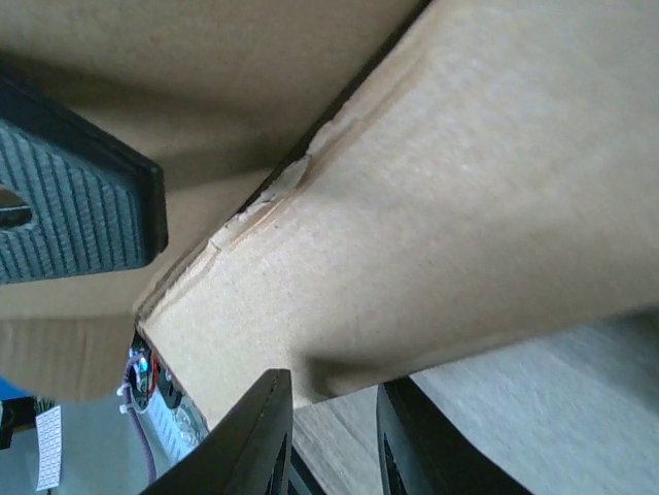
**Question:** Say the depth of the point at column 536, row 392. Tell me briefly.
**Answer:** Close to 14.1 cm.

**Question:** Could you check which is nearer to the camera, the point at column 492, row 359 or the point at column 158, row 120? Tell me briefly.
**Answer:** The point at column 158, row 120, it seems.

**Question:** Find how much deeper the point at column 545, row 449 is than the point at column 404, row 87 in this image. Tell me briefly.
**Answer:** 6.8 cm.

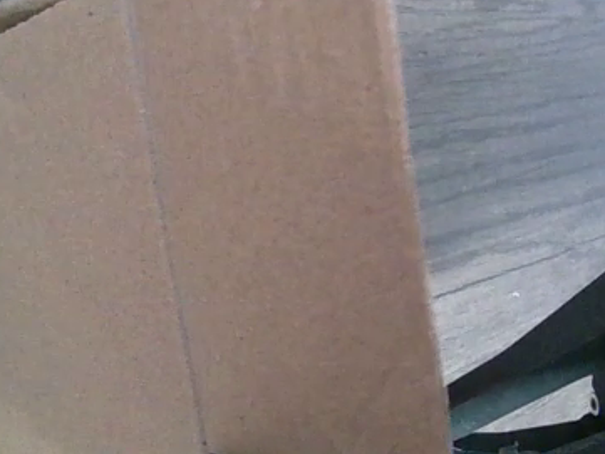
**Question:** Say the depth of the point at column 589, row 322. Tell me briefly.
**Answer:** Close to 14.4 cm.

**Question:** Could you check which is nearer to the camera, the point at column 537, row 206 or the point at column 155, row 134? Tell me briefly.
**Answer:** The point at column 155, row 134, it seems.

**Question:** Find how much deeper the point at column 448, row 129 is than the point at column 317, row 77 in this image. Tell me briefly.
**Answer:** 19.1 cm.

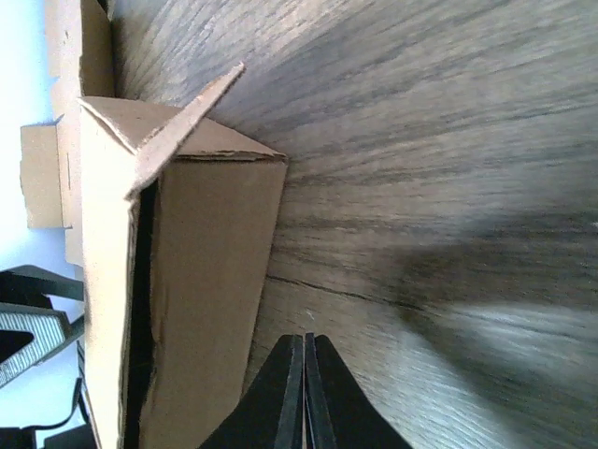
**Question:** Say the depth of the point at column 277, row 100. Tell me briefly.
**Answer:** Close to 14.2 cm.

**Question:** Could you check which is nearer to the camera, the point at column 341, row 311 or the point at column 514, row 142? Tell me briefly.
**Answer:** The point at column 514, row 142, it seems.

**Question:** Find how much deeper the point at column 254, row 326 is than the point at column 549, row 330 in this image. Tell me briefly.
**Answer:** 9.1 cm.

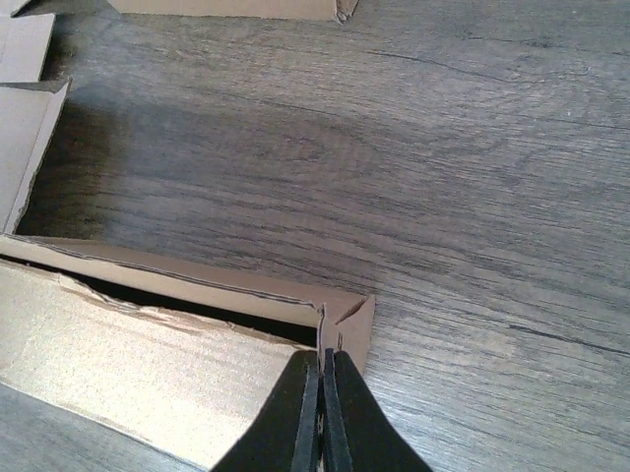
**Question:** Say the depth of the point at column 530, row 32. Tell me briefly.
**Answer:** Close to 21.6 cm.

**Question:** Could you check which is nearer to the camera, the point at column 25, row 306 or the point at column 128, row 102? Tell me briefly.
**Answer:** The point at column 25, row 306, it seems.

